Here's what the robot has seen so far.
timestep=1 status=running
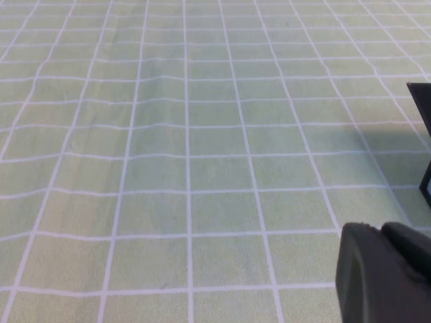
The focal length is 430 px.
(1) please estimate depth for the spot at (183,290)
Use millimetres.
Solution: 246
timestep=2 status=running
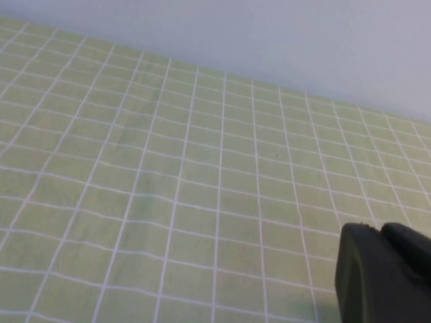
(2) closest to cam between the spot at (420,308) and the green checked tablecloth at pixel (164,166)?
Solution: spot at (420,308)
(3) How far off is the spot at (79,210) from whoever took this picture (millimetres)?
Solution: 433
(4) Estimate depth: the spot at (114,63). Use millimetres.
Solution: 691
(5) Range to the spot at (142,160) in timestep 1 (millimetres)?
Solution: 335
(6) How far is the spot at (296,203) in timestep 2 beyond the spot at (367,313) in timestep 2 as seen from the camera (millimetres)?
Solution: 445
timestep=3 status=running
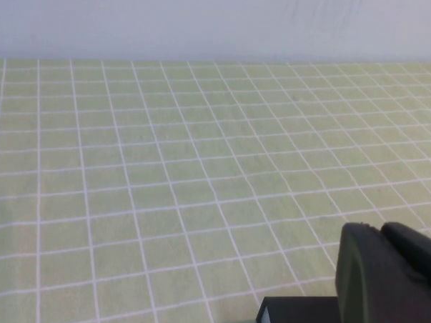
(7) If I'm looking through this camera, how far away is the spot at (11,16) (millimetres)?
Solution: 641
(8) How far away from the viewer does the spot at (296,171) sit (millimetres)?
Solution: 562
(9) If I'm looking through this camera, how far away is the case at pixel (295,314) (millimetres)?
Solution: 349
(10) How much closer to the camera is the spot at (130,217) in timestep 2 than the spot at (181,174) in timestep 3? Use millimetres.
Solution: 86
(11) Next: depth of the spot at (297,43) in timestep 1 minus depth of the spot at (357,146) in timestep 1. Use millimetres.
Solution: 144
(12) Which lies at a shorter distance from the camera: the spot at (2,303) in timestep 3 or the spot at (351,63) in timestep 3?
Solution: spot at (2,303) in timestep 3
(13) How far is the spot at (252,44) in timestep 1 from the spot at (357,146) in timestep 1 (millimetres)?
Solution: 199
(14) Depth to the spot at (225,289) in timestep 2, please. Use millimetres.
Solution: 399
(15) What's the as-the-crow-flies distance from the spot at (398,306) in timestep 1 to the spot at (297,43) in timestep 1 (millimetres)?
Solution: 456
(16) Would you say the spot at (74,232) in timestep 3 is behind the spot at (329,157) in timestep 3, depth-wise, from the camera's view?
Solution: no
